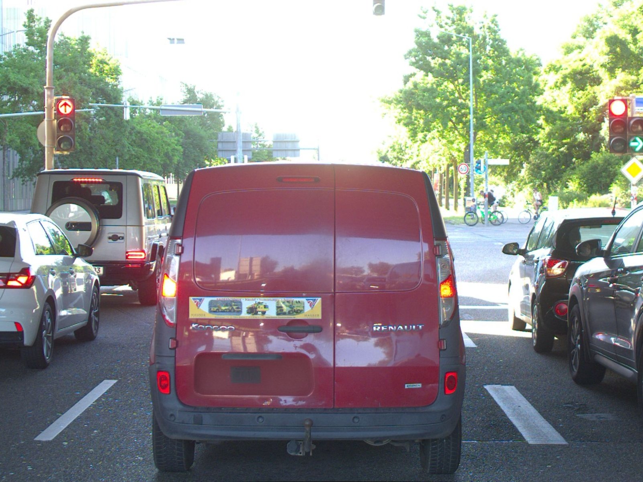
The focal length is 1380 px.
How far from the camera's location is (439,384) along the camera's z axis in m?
7.33

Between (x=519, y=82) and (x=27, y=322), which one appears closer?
(x=27, y=322)

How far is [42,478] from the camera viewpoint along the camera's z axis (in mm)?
7785

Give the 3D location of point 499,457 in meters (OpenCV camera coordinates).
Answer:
(1.11, 1.34, 8.59)

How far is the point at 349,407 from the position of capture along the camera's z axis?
725 centimetres

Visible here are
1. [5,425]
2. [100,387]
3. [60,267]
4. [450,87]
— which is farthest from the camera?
[450,87]

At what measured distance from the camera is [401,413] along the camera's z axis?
23.9 feet

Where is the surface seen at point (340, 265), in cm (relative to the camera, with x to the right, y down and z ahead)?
(10, 13, 728)

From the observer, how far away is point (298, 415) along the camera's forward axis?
7.28 meters

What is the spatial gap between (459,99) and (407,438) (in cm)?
6861

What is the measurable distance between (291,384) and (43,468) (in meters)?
1.76

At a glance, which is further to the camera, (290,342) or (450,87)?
(450,87)

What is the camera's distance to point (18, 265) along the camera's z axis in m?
12.1

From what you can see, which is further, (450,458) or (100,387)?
(100,387)

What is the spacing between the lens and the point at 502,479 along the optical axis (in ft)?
25.5

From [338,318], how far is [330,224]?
19.5 inches

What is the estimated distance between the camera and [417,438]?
7.26 metres

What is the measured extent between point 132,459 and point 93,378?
3.80m

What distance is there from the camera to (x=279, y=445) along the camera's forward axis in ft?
23.7

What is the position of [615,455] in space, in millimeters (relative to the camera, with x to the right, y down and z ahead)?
(1857, 1346, 8699)

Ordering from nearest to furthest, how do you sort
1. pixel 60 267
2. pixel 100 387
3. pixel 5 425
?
pixel 5 425
pixel 100 387
pixel 60 267

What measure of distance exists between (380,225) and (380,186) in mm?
211

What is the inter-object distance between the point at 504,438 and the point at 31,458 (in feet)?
10.3
